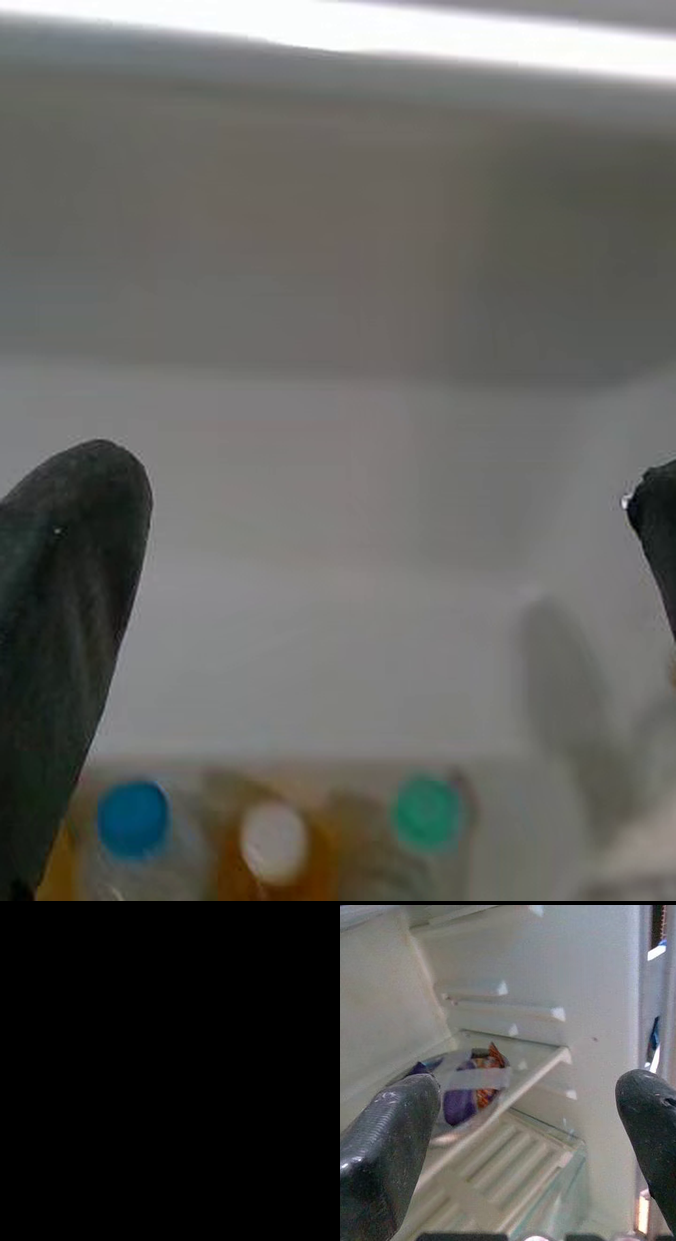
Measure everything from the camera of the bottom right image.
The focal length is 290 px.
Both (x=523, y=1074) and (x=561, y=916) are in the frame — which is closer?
(x=561, y=916)

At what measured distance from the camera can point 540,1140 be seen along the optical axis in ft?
1.52

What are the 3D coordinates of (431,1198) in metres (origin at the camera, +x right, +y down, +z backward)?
(-0.114, 0.187, -0.420)

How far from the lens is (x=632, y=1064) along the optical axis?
316mm

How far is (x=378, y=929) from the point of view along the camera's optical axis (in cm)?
40.2

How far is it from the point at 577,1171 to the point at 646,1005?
0.972ft

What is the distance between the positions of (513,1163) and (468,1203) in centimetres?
8.7

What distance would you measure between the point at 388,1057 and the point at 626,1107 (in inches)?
17.17

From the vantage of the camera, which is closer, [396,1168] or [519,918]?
[396,1168]

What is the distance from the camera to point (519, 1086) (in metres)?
0.30

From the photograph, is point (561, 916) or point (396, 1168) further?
point (561, 916)

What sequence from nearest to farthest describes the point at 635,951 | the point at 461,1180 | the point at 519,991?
the point at 635,951 < the point at 519,991 < the point at 461,1180

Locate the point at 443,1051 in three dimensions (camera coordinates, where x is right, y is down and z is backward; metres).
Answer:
(-0.116, -0.039, -0.509)

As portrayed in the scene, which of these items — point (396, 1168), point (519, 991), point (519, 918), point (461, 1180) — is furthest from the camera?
point (461, 1180)

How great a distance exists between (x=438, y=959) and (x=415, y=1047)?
151mm

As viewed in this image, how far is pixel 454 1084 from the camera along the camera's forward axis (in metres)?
0.28

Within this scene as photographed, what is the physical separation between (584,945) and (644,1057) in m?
0.14

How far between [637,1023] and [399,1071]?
36.4 centimetres

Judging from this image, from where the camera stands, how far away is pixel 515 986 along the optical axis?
36.0 centimetres

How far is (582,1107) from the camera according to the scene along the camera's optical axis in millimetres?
415

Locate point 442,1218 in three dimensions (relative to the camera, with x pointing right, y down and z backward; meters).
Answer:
(-0.091, 0.203, -0.391)

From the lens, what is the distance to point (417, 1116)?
8.1 cm

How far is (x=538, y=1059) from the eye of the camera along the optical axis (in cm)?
39.1
